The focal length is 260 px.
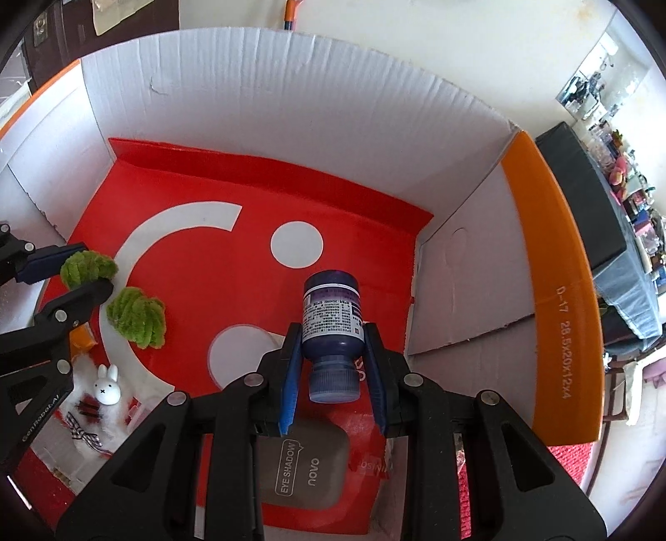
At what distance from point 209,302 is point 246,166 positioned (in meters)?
0.09

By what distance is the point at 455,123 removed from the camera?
0.10 meters

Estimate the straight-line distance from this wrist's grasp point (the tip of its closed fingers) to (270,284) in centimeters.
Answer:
4.8

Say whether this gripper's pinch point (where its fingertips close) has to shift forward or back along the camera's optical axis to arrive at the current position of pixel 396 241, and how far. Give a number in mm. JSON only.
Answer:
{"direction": "forward", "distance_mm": 45}

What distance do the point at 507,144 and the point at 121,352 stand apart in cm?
24.4

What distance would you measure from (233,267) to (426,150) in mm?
131

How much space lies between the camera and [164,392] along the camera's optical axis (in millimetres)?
106

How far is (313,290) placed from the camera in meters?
0.11

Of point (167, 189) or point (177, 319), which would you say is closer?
point (177, 319)

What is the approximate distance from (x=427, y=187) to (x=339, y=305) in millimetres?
94

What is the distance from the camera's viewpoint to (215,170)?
16.1cm

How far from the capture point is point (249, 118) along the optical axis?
129 millimetres

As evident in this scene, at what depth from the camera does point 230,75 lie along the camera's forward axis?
4.11 inches

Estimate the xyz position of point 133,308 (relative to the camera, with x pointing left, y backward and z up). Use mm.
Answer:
(100, -101, -22)

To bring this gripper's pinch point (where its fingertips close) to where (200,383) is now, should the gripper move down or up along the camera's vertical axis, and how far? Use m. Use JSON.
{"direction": "down", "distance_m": 0.027}

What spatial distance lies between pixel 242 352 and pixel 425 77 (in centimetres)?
16.4

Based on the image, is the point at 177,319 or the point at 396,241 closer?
the point at 177,319

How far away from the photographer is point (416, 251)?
0.578 feet

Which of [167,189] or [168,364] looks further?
[167,189]

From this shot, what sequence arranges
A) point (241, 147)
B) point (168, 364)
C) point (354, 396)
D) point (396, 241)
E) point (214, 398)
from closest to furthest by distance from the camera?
point (214, 398) < point (354, 396) < point (168, 364) < point (241, 147) < point (396, 241)

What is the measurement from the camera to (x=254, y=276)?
0.15m

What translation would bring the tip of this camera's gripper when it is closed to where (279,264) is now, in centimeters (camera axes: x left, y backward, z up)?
(3.3, -2.6, 3.7)

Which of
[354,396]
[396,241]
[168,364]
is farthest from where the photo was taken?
[396,241]

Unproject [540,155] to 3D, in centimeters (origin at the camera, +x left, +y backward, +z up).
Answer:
(-10.2, -8.5, 5.3)

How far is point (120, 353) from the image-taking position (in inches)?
4.13

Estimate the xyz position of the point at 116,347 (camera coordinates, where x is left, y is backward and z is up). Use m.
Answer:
(0.125, -0.105, -0.048)

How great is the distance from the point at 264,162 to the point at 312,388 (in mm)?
136
